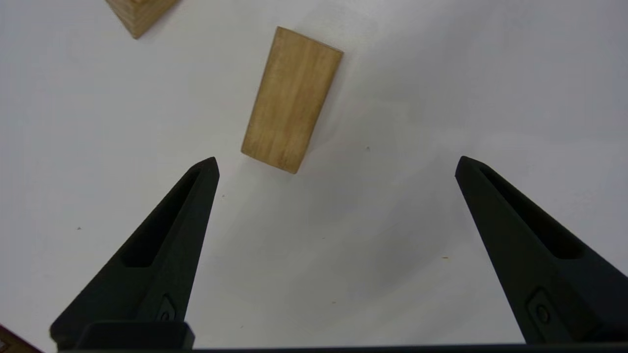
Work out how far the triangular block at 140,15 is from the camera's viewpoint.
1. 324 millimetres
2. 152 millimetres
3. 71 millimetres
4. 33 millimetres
2.
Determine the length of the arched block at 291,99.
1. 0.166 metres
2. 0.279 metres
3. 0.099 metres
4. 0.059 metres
4.
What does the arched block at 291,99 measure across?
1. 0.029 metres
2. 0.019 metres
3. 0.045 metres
1.
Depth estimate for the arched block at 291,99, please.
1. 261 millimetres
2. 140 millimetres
2.
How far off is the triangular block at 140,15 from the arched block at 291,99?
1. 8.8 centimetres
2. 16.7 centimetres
1.
